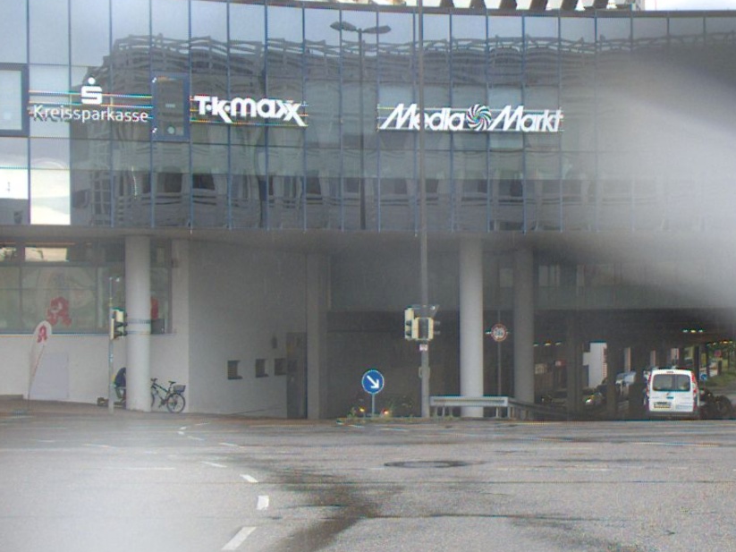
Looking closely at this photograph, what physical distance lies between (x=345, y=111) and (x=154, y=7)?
6.66 m

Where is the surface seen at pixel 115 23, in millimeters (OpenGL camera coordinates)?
(-7641, 7292, -44623)

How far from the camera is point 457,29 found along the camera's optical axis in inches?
1856

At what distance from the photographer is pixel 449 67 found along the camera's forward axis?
4710 centimetres

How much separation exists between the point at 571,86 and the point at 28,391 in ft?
66.9

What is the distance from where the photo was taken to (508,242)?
5349 centimetres

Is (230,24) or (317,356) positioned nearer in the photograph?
(230,24)

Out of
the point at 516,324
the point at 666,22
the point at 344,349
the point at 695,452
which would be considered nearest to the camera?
the point at 695,452

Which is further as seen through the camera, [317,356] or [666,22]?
[317,356]

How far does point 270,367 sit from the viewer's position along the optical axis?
56.5 m

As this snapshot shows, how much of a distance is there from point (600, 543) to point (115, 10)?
3643 centimetres

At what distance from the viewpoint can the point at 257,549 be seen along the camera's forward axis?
11.0m

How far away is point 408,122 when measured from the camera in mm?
46529

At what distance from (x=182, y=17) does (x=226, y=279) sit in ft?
35.8

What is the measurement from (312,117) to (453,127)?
14.9 feet

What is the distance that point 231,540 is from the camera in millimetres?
11440

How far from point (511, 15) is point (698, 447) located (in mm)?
27680

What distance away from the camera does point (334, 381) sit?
63012 millimetres

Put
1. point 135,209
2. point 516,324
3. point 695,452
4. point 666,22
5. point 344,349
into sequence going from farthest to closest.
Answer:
point 344,349 → point 516,324 → point 666,22 → point 135,209 → point 695,452

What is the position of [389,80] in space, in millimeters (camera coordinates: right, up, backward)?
(700, 6022, -46781)

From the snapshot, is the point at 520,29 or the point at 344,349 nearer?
the point at 520,29

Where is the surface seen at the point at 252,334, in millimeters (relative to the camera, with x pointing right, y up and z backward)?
(-4342, -2087, -54919)

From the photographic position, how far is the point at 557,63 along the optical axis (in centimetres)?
4738
